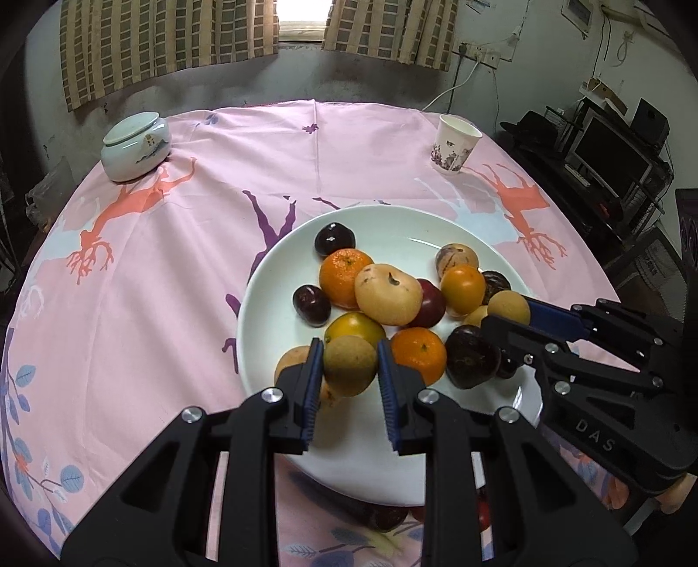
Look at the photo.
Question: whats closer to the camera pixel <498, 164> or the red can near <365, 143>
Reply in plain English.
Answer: This photo doesn't show any red can.

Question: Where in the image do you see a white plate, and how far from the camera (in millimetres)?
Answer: <393, 227>, 260 millimetres

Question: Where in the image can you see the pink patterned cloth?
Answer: <174, 271>

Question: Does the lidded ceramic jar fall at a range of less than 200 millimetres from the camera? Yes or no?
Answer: No

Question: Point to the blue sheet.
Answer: There isn't a blue sheet in this view.

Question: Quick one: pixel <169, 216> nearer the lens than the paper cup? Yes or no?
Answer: Yes

